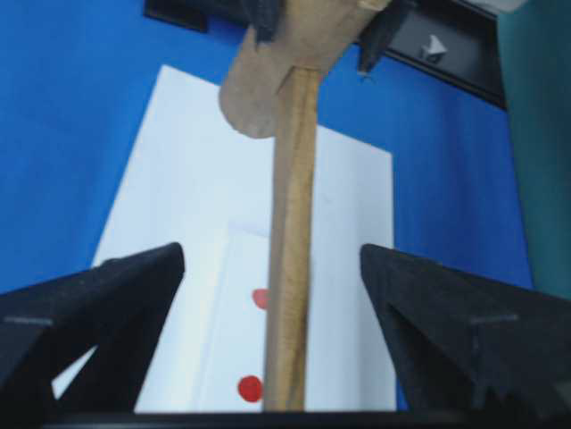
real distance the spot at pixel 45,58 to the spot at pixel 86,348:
38.9 centimetres
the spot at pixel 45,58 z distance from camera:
42.7 centimetres
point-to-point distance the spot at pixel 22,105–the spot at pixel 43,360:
36.9 centimetres
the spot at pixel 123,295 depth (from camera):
11.0 centimetres
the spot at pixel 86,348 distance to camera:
9.5 centimetres
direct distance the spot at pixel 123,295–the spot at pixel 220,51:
41.8 centimetres
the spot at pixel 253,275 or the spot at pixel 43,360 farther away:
The spot at pixel 253,275
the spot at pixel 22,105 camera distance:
40.3 centimetres
